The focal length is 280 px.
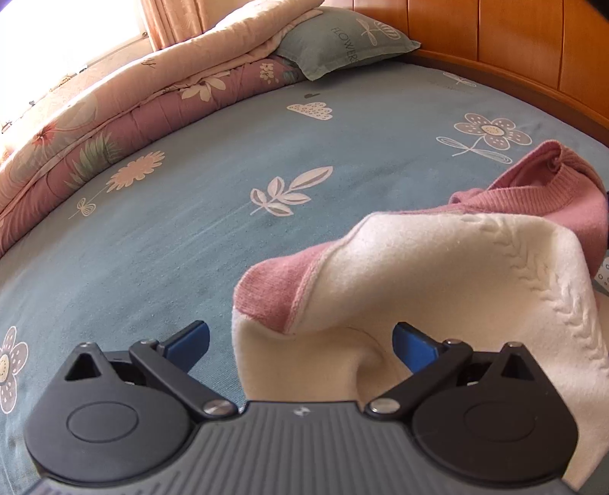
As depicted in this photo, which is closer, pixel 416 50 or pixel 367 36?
pixel 367 36

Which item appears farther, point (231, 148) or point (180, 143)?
point (180, 143)

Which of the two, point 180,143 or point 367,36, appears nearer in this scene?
point 180,143

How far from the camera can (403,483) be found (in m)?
0.037

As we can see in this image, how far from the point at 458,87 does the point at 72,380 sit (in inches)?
34.44

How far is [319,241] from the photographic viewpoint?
29.2 cm

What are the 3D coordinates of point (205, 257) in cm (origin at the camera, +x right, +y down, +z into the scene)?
(-10.8, 0.1, 30.5)

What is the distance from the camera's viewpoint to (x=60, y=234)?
42.2cm

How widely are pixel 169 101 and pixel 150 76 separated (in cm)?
9.2

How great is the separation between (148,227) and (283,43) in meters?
0.681

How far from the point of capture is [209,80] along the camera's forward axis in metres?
0.630

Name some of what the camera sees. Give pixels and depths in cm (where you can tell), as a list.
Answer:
- rolled pink floral quilt [95, 126]: 51.8 cm
- wooden headboard [533, 50]
- green pillow [342, 41]: 60.2 cm
- blue flowered bedsheet [190, 236]: 33.2 cm

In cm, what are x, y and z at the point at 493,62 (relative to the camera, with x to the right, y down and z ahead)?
(54.4, -55.0, 51.5)

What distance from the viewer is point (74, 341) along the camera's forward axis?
0.813ft

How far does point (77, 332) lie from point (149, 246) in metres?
0.150

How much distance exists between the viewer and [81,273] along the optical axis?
32.4 centimetres

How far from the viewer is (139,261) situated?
31.9 centimetres

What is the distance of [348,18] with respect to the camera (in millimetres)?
622
